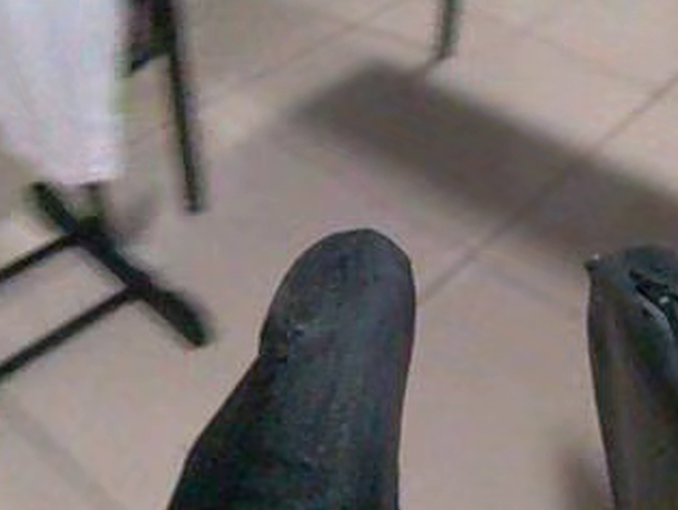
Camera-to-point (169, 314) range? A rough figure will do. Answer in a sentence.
The depth is 1001 mm.
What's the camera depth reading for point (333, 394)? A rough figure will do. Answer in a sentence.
That's 68 mm.
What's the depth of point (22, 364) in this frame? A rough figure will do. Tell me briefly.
Depth: 984 mm.
